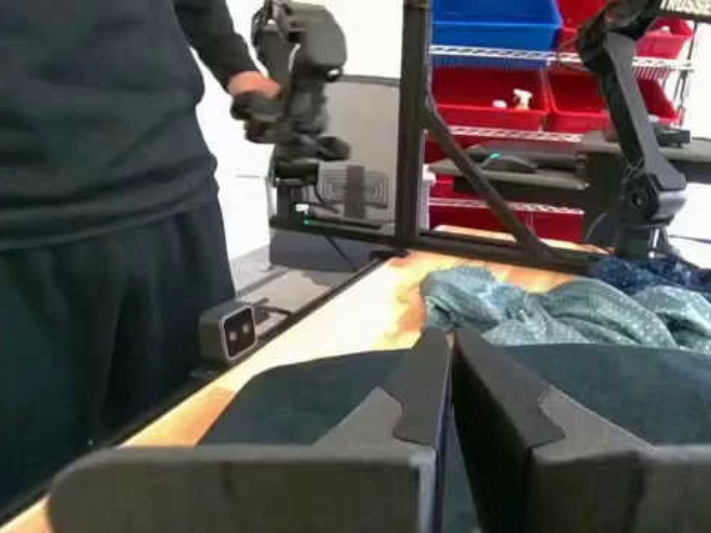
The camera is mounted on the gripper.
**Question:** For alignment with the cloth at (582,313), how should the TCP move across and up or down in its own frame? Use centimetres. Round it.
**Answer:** 15 cm right, then 14 cm down

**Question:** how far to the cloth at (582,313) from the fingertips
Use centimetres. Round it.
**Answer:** Approx. 36 cm

